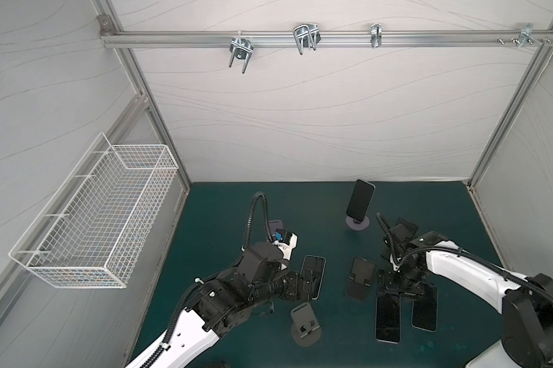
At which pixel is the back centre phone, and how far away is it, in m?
(362, 196), 1.002 m
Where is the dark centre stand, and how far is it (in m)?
(359, 281), 0.915 m
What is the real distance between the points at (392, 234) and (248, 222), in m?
0.38
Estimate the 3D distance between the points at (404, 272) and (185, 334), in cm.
50.2
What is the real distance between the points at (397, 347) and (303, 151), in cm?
73.3
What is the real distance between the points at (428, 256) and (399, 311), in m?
0.34
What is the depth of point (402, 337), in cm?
84.0
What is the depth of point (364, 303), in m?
0.92
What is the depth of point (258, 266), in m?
0.51
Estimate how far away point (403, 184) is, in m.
1.29
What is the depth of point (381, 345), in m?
0.84
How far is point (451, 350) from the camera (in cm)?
82.8
